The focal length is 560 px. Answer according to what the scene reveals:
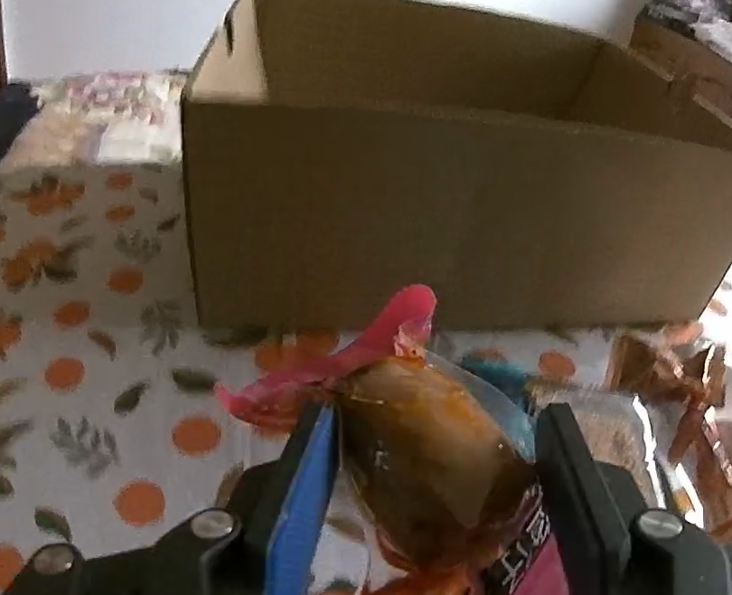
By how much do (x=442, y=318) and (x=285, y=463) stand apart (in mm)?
192

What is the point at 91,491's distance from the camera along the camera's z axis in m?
0.195

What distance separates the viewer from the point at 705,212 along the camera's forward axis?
9.81 inches

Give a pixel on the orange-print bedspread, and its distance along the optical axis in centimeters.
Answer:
[23,427], 20.9 centimeters

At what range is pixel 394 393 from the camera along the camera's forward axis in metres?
0.118

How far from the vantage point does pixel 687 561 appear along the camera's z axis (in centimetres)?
6.2

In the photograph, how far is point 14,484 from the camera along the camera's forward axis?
0.616ft

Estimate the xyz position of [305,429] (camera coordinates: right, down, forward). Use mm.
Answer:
(-13, 26, 109)

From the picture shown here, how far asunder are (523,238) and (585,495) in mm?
180

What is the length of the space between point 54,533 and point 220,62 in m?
0.222

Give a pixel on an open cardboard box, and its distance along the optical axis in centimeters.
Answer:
[465, 201], 22.9 centimeters

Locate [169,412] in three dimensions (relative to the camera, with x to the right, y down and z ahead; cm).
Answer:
(-8.7, 5.0, 23.0)

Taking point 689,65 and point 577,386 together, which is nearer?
point 577,386

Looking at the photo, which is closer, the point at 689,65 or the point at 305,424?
the point at 305,424

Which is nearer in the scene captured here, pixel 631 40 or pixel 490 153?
pixel 490 153

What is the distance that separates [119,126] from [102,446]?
0.893 meters

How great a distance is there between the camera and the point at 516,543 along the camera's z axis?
0.106 m

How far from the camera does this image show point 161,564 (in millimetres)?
70

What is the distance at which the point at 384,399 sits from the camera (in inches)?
4.62
